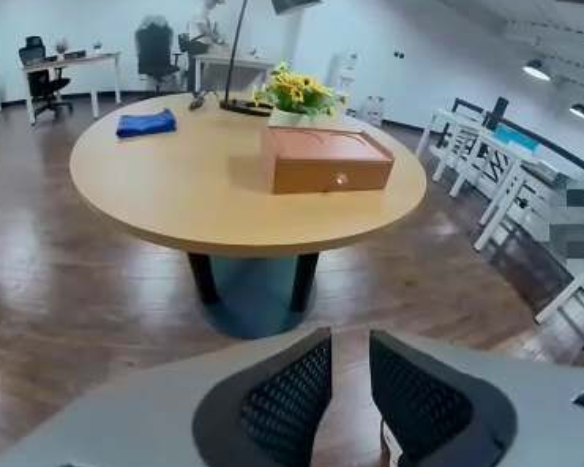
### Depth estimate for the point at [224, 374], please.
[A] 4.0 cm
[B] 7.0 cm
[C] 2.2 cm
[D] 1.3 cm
B

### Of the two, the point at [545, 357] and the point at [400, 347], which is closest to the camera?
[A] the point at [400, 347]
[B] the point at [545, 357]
A

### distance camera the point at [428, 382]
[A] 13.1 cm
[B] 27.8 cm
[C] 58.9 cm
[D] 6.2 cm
D

